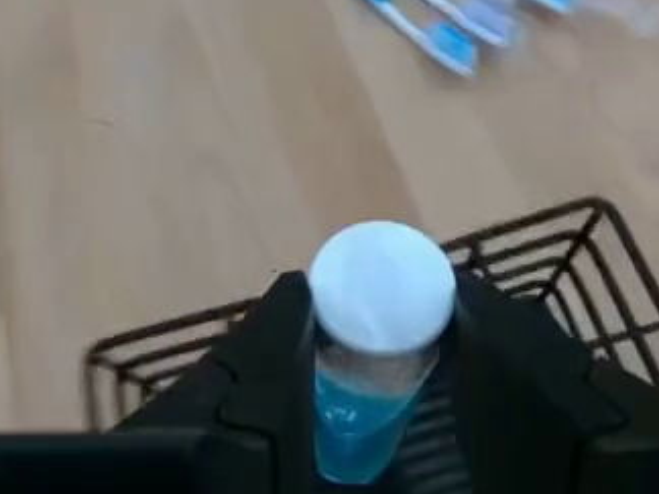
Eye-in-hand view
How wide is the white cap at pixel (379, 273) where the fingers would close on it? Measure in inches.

0.8

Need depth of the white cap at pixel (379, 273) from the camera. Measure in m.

0.099

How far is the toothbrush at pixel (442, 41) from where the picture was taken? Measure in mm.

326

